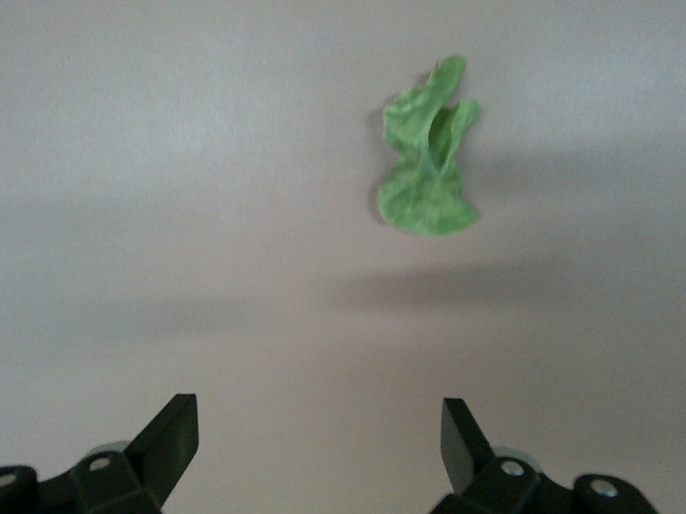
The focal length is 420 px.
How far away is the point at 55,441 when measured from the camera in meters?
0.397

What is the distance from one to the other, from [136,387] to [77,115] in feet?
0.774

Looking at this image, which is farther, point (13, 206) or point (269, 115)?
point (13, 206)

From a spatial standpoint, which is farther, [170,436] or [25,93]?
[25,93]

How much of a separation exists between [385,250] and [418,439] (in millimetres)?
184

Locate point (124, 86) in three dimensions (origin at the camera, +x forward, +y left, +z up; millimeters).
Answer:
(307, 165, 131)

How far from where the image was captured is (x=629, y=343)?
35.1cm

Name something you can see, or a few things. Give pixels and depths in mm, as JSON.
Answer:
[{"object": "lettuce", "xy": [428, 182], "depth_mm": 288}]

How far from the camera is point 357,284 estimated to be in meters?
0.344

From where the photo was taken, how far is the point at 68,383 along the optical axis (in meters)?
0.379

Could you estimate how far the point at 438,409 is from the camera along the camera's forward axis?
0.374 metres

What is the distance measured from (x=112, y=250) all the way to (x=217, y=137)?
131 millimetres

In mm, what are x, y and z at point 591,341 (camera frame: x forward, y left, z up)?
(352, -209, -68)

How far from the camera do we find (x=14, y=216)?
337 millimetres

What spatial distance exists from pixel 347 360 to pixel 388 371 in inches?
1.46

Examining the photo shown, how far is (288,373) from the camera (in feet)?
1.208

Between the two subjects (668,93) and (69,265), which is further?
(69,265)

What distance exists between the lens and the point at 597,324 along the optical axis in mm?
347
